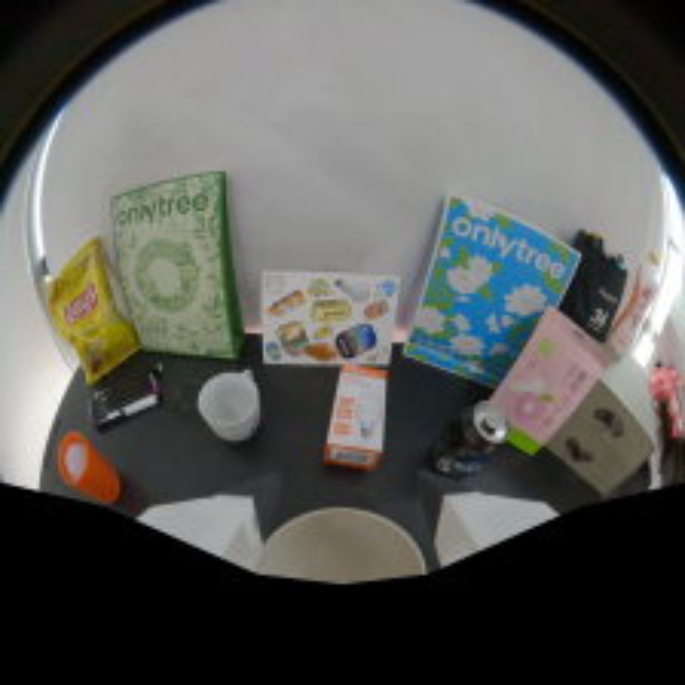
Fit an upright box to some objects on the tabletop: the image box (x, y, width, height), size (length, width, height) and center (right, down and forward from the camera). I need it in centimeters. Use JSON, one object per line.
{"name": "black soda can", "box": [428, 401, 83, 76], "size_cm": [6.2, 5.7, 10.9], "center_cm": [14.6, 12.9, 27.7]}
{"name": "light bulb box", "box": [324, 364, 64, 107], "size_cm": [12.2, 6.3, 6.5], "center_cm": [1.7, 9.7, 32.6]}
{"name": "white mug", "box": [199, 370, 61, 70], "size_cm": [7.9, 7.5, 7.0], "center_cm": [-13.8, 9.0, 30.6]}

